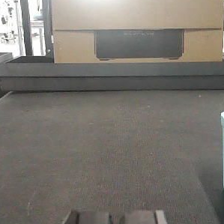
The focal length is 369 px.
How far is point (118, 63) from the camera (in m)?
1.061
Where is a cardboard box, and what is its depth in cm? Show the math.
Pixel: (136, 19)
Edge pixels: (53, 21), (223, 19)
Size in pixels = sqrt((223 - 53)**2 + (21 - 19)**2) = 170 px
Physical size ~ 50.7 cm
Distance from the camera = focal length * physical size / size in pixels = 369 * 50.7 / 170 = 110.0 cm
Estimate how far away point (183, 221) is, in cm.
41.3
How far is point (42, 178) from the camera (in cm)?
52.8
